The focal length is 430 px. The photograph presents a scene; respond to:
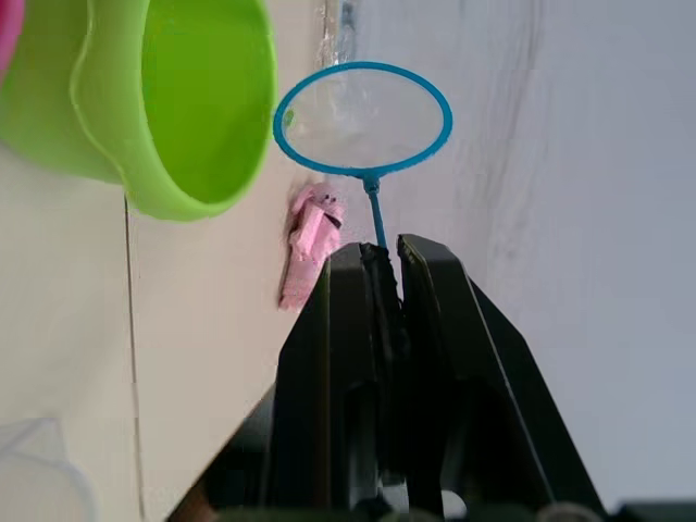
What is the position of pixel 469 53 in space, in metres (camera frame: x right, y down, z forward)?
(0.187, -0.316, 0.655)

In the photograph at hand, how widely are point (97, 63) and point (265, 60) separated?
92 millimetres

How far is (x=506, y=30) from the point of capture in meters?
0.632

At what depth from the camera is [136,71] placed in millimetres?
142

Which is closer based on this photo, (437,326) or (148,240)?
(437,326)

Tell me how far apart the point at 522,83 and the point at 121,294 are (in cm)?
62.2

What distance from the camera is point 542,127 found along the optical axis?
64.3cm

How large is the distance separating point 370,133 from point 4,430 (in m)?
0.239

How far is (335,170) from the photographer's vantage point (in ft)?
0.572

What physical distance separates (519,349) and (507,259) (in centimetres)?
69.0

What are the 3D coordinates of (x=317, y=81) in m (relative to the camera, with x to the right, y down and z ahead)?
(-0.015, -0.084, 0.201)

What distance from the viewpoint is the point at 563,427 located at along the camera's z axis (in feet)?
0.201

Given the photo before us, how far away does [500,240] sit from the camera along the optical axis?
70.8 centimetres

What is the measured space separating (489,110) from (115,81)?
0.629 m

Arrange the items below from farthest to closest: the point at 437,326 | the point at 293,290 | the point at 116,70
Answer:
the point at 293,290, the point at 116,70, the point at 437,326

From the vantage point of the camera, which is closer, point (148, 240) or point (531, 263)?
point (148, 240)

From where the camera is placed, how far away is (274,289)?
540mm

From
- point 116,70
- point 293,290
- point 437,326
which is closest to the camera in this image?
point 437,326

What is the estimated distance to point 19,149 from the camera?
0.180 m

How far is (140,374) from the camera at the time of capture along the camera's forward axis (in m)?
0.323

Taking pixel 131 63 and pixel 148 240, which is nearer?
pixel 131 63

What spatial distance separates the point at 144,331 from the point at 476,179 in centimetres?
55.8

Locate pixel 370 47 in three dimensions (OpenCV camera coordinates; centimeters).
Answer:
(3.5, -34.2, 68.8)
